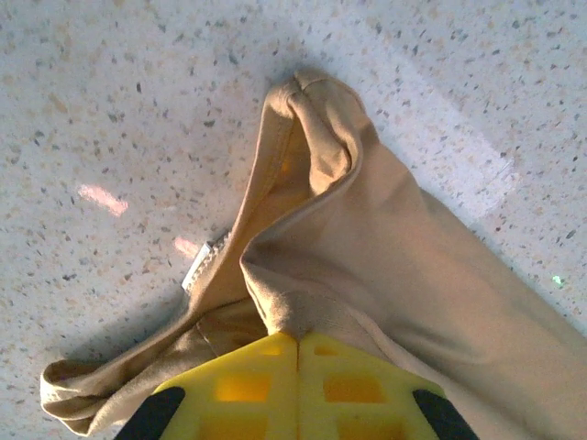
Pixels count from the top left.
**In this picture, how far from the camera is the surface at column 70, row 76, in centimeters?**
13.0 cm

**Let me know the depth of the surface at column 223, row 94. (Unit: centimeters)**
13.8 cm

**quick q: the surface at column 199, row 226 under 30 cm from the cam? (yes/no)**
Yes

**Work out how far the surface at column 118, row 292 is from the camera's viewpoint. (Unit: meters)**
0.169 m

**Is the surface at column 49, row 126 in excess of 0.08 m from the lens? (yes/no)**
Yes

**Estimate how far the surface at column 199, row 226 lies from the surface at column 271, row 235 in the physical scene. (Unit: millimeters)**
36 mm

